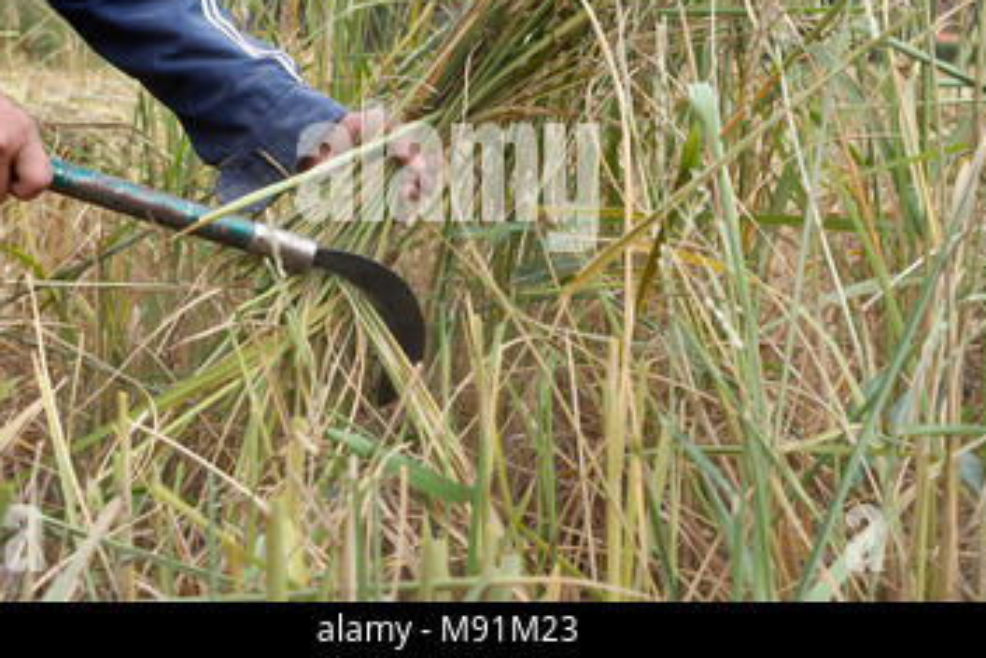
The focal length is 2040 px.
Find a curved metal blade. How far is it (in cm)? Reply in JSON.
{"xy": [382, 298], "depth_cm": 149.3}
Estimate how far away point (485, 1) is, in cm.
152.2
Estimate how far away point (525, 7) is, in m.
1.522
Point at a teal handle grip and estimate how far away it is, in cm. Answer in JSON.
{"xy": [149, 205], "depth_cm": 149.3}
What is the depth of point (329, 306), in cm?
148.7
